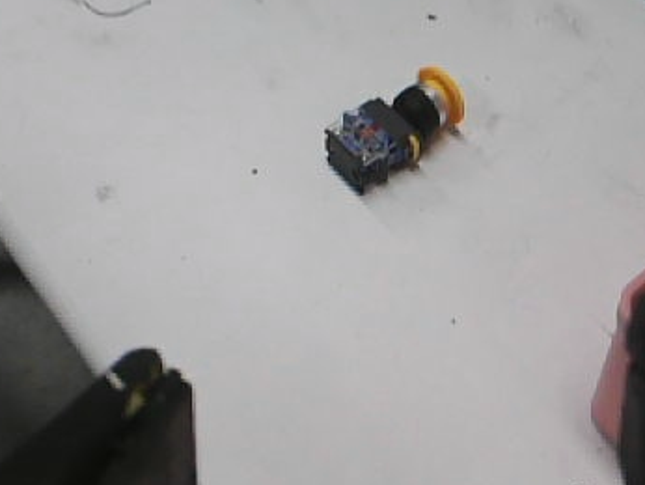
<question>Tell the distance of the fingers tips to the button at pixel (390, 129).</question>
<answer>38.4 cm</answer>
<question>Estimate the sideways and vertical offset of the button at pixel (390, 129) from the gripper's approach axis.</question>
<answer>0.2 cm left and 8.9 cm down</answer>
